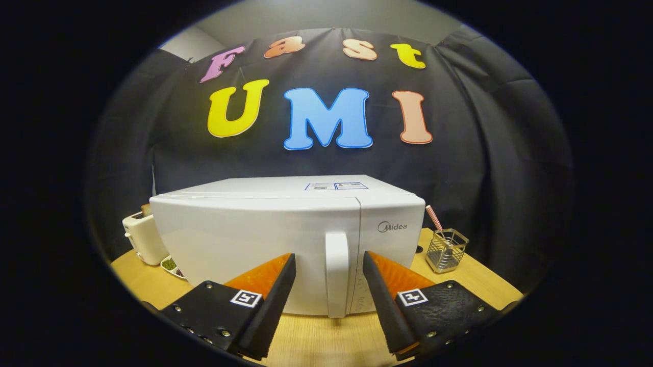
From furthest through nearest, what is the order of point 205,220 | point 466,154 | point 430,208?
point 466,154, point 430,208, point 205,220

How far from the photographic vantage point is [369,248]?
15.6 centimetres

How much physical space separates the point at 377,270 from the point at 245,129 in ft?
2.249

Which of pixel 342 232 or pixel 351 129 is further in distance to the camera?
pixel 351 129

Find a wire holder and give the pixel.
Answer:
[446,251]

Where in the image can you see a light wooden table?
(326, 342)

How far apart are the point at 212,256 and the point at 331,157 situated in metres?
0.508

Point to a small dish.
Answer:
(171, 266)

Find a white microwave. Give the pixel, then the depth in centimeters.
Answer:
(255,239), 15.0 centimeters

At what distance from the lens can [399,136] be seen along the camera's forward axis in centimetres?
57.3

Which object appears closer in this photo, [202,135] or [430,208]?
[430,208]

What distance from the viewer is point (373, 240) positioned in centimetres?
15.4

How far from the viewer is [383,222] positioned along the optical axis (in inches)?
5.89

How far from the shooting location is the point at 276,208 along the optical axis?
147 millimetres

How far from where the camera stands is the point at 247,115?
0.555m

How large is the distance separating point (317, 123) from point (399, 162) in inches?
13.76

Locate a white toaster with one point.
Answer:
(143, 236)

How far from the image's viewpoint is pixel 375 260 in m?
0.129

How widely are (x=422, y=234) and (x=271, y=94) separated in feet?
2.844

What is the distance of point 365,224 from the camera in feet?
0.494

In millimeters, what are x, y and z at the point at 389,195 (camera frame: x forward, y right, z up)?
(169, 61, -7)

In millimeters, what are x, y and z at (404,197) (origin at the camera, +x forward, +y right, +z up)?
(158, 74, -9)
